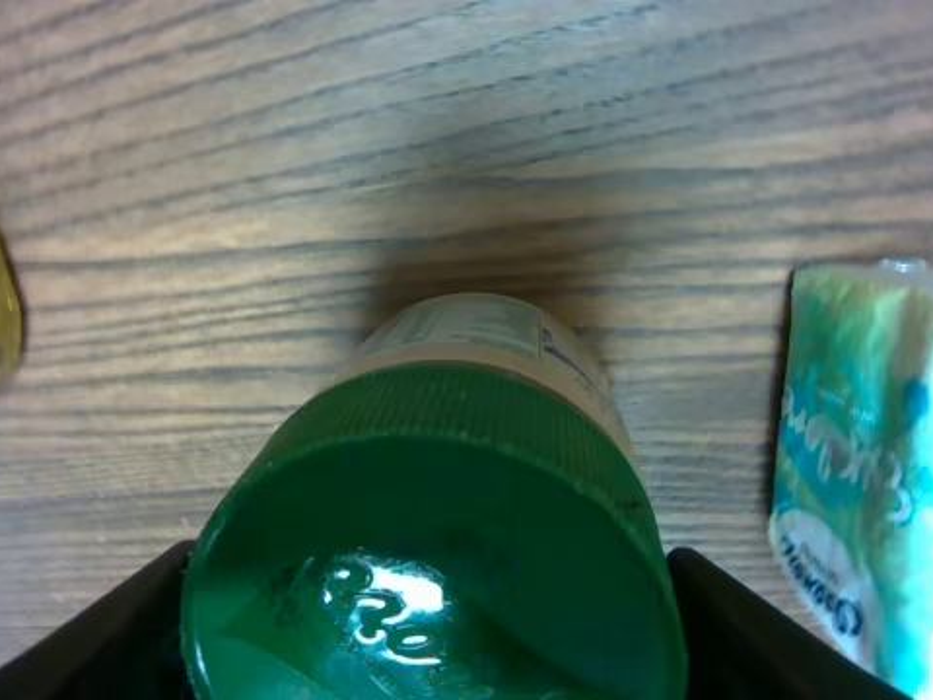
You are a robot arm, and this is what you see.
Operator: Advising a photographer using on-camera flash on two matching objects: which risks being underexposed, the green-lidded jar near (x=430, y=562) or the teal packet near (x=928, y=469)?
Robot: the teal packet
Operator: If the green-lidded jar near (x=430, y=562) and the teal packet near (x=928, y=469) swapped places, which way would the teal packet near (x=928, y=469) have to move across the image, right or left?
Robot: left
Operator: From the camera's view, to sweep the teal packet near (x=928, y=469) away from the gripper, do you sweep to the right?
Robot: yes
